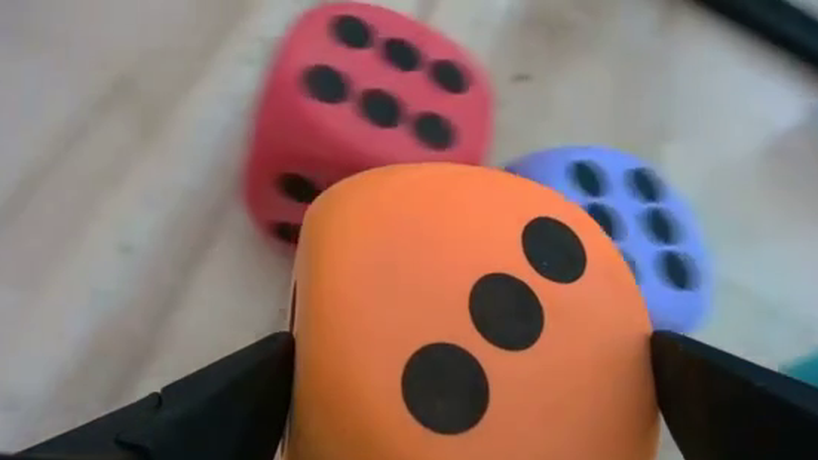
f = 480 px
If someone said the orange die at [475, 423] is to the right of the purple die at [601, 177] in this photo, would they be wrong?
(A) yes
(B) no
A

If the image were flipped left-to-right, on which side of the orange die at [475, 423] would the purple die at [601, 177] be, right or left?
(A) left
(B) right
A

